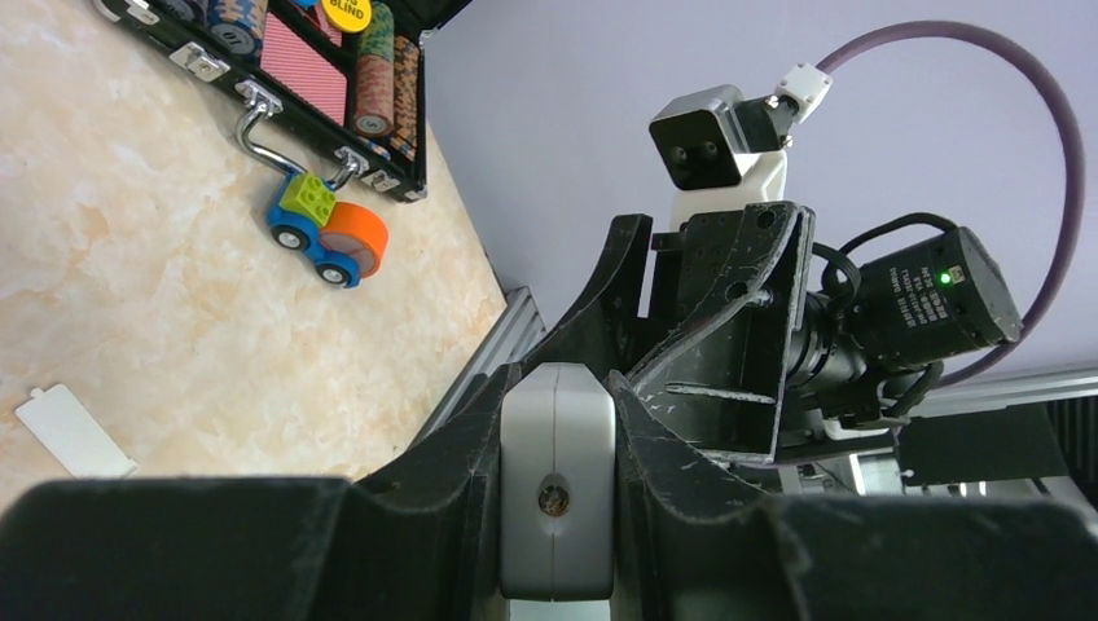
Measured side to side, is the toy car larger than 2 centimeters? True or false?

True

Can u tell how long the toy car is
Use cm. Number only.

9.3

